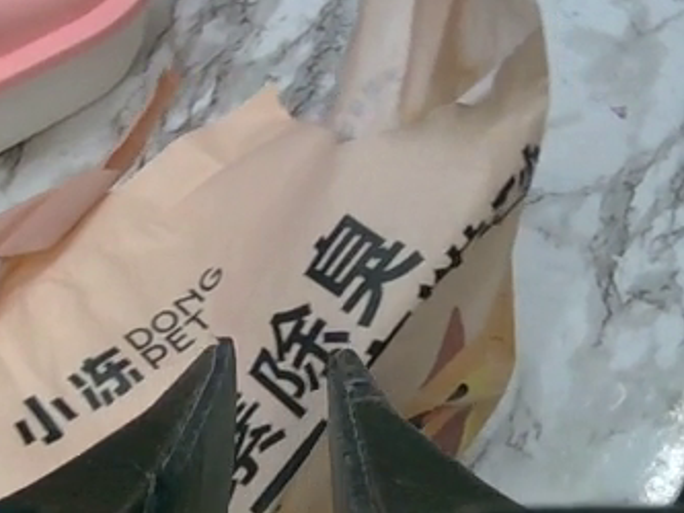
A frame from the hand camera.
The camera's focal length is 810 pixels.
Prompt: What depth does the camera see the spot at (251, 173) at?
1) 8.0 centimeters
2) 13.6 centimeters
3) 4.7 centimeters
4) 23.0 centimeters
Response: 4) 23.0 centimeters

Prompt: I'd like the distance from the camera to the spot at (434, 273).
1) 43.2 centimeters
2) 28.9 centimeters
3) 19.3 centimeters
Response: 3) 19.3 centimeters

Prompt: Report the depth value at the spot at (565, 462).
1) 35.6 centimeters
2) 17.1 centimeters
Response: 1) 35.6 centimeters

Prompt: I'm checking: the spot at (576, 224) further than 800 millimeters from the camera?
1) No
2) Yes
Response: 1) No

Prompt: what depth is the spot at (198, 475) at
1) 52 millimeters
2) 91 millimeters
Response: 2) 91 millimeters

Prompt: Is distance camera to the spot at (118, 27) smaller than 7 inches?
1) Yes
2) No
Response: 2) No

